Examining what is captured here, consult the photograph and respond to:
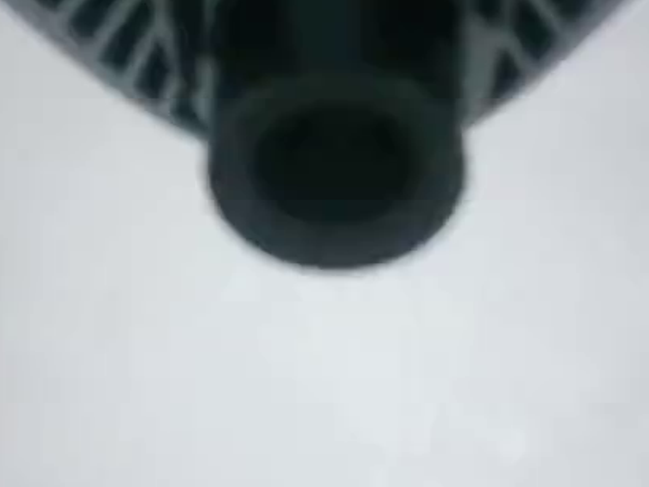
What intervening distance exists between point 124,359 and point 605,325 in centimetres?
15.1

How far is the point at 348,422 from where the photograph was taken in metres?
0.234

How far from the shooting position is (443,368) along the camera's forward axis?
229 mm

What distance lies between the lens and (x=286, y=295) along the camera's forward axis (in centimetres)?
22.0

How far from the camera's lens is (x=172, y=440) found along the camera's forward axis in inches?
9.22

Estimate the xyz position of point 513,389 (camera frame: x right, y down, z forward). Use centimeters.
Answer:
(6.0, 4.7, 23.2)

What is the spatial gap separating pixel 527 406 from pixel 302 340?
0.076 meters

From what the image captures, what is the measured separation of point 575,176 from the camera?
0.694ft

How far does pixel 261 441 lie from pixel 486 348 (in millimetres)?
79

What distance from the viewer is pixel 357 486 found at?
24.0cm

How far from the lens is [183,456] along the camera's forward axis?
236mm

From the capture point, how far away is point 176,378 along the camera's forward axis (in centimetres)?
22.8

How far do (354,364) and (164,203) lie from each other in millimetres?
78

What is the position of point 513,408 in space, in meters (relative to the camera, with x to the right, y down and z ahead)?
(0.061, 0.053, 0.234)
